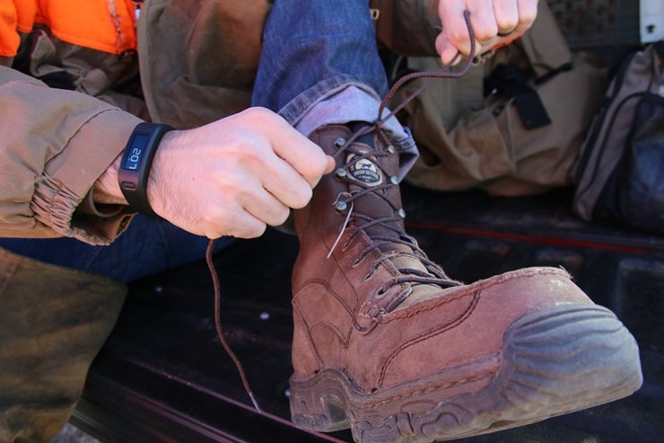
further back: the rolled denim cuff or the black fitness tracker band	rolled denim cuff
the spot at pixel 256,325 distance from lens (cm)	103
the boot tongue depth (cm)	80
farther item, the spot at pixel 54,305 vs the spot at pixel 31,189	spot at pixel 54,305
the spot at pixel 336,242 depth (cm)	77
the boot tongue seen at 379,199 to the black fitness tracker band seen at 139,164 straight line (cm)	23
